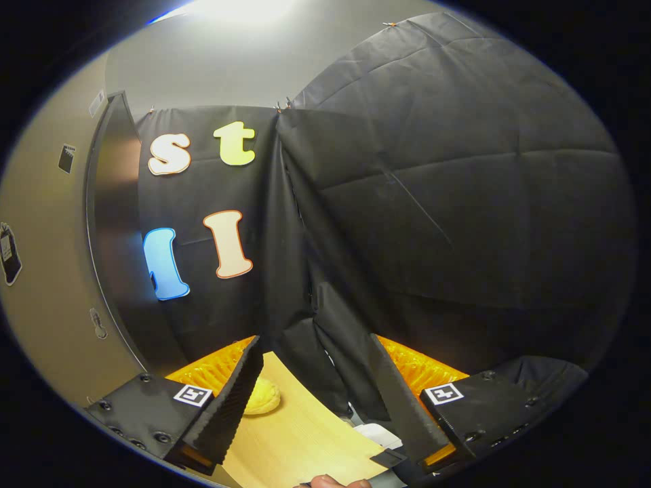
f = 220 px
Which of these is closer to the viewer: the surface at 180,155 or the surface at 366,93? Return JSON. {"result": "surface at 366,93"}
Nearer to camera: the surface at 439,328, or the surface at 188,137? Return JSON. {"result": "surface at 439,328"}
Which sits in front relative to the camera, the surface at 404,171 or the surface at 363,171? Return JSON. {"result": "surface at 404,171"}
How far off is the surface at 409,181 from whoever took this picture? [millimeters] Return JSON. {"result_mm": 462}
